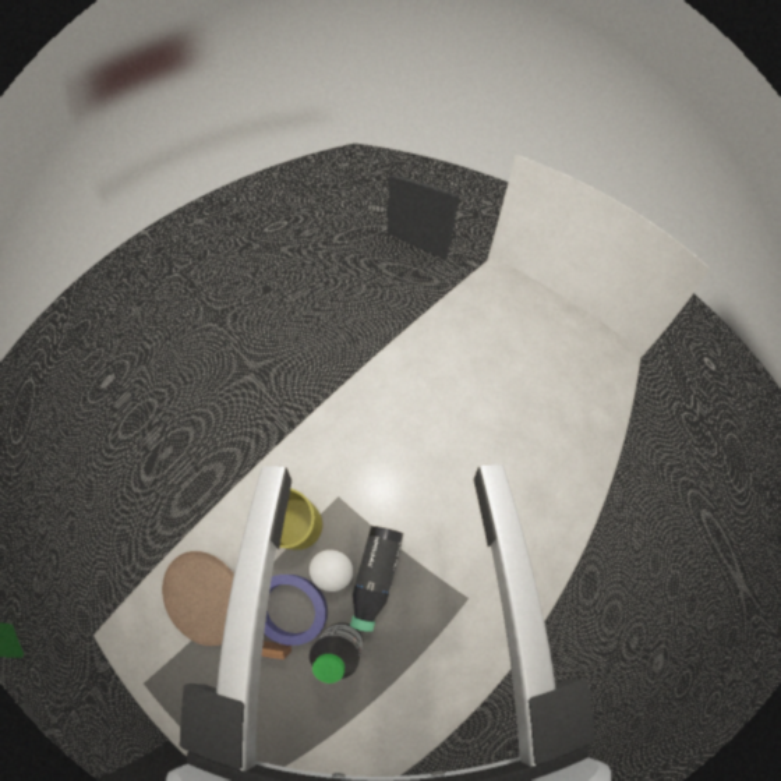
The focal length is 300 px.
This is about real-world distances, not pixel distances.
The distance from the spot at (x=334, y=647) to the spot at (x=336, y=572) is 3.9 inches.
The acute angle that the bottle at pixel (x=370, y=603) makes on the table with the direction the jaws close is 76 degrees.
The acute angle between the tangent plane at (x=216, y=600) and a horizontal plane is 0 degrees.
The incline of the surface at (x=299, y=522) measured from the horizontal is 0 degrees.
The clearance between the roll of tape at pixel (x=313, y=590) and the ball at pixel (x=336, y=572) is 0.3 inches.
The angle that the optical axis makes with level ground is 58 degrees.
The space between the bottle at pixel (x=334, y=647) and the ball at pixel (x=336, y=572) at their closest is 2.0 inches.
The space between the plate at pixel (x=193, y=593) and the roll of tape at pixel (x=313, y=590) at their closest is 0.6 inches.
